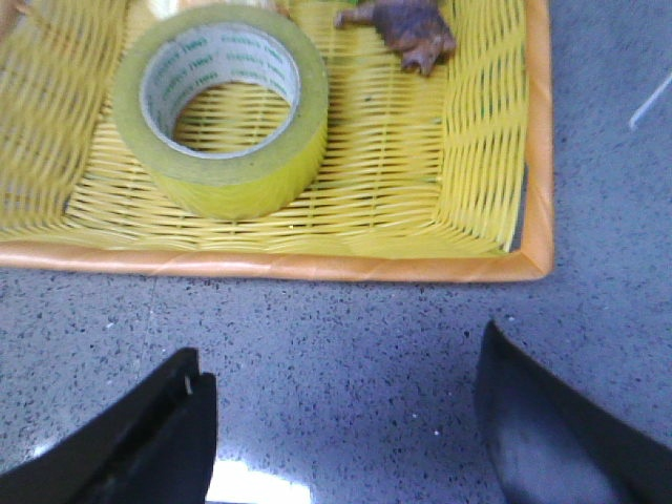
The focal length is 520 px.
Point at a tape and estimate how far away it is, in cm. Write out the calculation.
Position in the image: (208, 46)
Endpoints: (115, 106), (325, 117)
Apparent span = √((325 - 115)² + (117 - 106)²) = 210 px
True span ≈ 10.7 cm
Distance = focal length × true span / apparent span = 520 × 10.7 / 210 = 26.5 cm
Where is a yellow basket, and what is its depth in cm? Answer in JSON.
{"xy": [435, 162], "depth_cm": 31.0}
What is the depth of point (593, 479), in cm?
6.7
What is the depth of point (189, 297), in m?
0.292
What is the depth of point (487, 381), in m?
0.107
